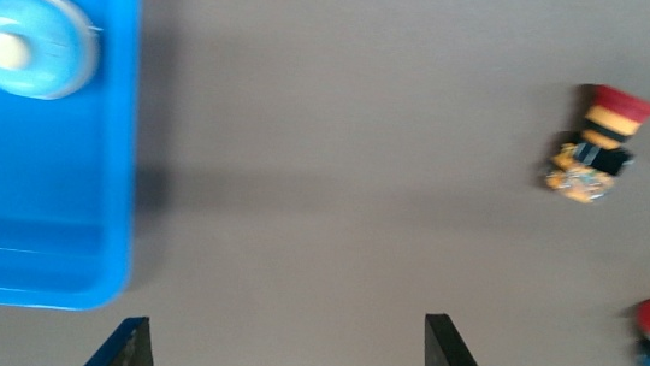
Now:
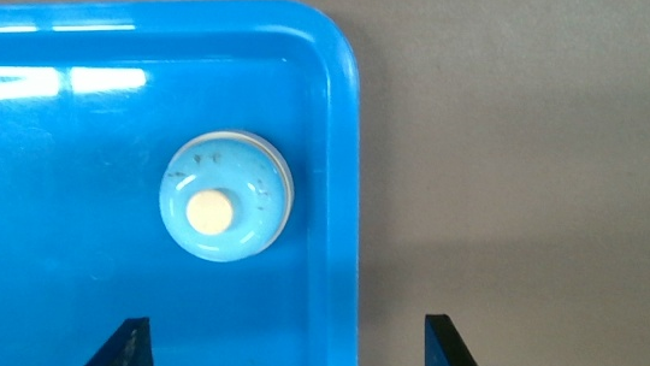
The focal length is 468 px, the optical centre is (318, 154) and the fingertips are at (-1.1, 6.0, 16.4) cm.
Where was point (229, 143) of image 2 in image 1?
out of view
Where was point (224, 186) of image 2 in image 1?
[22, 33]
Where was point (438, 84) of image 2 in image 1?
out of view
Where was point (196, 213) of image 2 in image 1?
out of view
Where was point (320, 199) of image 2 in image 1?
[112, 63]
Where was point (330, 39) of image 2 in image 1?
out of view
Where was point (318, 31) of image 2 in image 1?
out of view
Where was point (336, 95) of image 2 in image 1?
out of view
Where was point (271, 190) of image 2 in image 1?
[65, 43]
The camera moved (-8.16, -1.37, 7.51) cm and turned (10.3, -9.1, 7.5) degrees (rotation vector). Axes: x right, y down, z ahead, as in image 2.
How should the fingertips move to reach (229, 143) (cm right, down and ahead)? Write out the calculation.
Match in image 1: out of view, so can't triangulate
Depth ~ 21.2 cm
Right of the camera = (x - centre x) * depth / focal length = (229 - 318) * 21.2 / 468 = -4.0 cm
Down from the camera = (y - centre y) * depth / focal length = (143 - 154) * 21.2 / 468 = -0.5 cm
Offset = (right, down, depth) - fingertips = (-4.0, -0.5, 21.2) - (-1.1, 6.0, 16.4) = (-2.9, -6.5, 4.8) cm
Is that point where the fingertips would close? no
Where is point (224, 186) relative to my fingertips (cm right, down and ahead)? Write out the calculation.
Match in image 1: (22, 33)
Lens distortion: small
Corrected for the turn = (22, 33) rotated by (-10.3, 9.1, -7.5) degrees = (116, 156)
Shift in x = 116 - 224 = -108 px
Pixels from centre = 116 - 318 = -202 px
Depth = (focal length * move right - pixels from centre * move ahead) / shift = (468 * (-8.16) - (-202) * 7.51) / (-108) = (-3818.88 - (-1517.02)) / (-108) = -2301.86 / (-108) = 21.3 cm
Right of the camera = (x - centre x) * depth / focal length = (224 - 318) * 21.3 / 468 = -4.3 cm
Down from the camera = (y - centre y) * depth / focal length = (186 - 154) * 21.3 / 468 = 1.5 cm
Offset = (right, down, depth) - fingertips = (-4.3, 1.5, 21.3) - (-1.1, 6.0, 16.4) = (-3.2, -4.5, 4.9) cm
Is that point where the fingertips would close? no
